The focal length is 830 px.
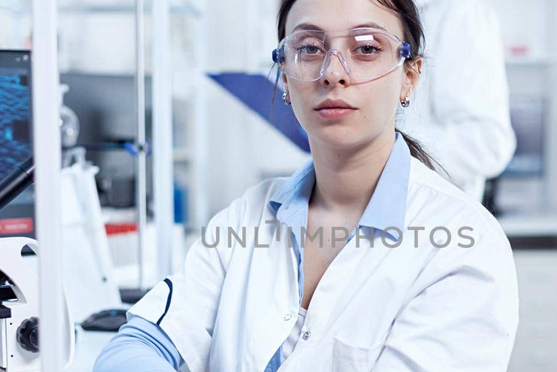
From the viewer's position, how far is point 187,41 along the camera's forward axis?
325 centimetres

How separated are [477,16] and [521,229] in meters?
1.14

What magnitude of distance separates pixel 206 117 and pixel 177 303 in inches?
99.5

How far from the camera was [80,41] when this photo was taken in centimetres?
359

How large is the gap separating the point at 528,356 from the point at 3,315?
2446 mm

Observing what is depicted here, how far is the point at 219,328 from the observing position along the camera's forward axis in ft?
3.82

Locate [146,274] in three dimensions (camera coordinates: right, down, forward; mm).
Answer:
(-313, 212, 1995)

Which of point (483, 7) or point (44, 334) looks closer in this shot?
point (44, 334)

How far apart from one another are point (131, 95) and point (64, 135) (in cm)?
42

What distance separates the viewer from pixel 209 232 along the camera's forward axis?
1276mm

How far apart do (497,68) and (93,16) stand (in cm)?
204

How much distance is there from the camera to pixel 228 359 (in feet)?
3.72

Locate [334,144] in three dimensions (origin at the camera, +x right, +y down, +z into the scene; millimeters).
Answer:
(78, -57, 1154)

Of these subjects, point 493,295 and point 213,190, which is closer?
point 493,295

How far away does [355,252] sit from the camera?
1.11 metres

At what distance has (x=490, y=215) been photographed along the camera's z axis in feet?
3.73

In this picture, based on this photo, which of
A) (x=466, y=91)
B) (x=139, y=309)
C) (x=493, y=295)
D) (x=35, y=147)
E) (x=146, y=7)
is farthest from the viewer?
(x=146, y=7)

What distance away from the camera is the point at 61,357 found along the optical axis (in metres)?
0.83

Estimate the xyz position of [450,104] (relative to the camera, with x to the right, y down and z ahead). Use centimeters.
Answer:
(44, -21, 209)

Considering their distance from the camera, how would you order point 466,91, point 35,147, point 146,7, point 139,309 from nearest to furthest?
point 35,147 < point 139,309 < point 466,91 < point 146,7

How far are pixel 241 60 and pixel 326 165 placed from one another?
2597 millimetres

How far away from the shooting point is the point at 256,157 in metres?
3.72

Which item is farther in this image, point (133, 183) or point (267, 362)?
point (133, 183)
